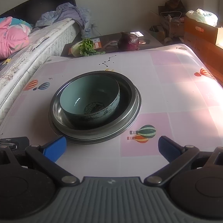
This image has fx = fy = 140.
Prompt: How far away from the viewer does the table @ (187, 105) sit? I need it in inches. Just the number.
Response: 11.7

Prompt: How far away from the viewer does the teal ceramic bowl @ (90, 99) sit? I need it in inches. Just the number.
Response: 12.6

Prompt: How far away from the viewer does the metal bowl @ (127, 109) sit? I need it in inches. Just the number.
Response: 9.6

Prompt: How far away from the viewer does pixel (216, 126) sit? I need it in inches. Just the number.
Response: 9.6

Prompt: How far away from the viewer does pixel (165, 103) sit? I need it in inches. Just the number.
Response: 12.4

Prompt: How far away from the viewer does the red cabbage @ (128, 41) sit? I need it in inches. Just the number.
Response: 22.7

